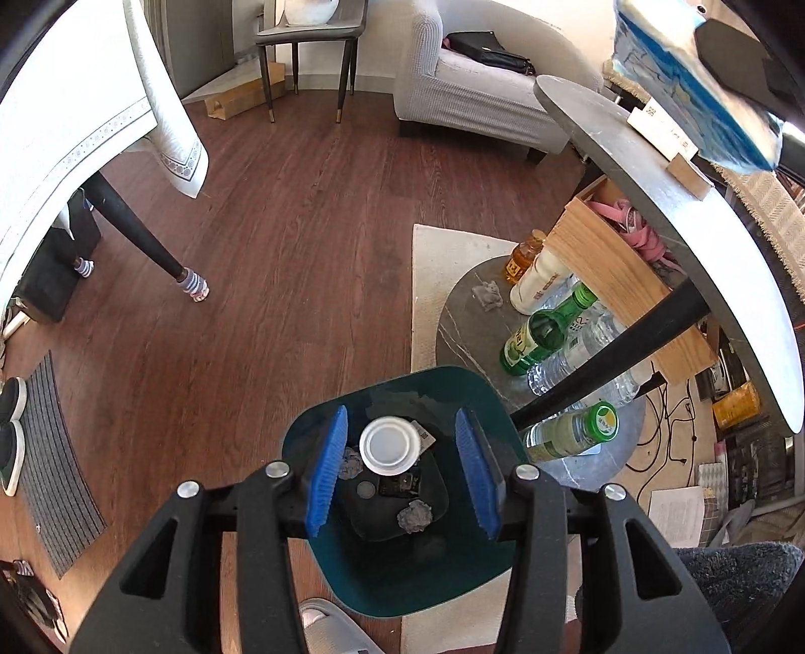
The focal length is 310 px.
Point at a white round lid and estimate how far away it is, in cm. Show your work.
Position in the image: (390, 445)
Opposite edges: (360, 437), (419, 455)
Size in the image = sqrt((419 - 360)^2 + (455 - 437)^2) = 62 px
Real size: about 2.6 cm
Distance from the camera = focal length * real size / size in the image = 310 * 2.6 / 62 = 13.0 cm
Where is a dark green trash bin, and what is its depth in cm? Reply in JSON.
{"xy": [322, 548], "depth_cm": 23.4}
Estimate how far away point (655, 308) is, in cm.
16.2
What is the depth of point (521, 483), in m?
0.070
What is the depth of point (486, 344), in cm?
50.2
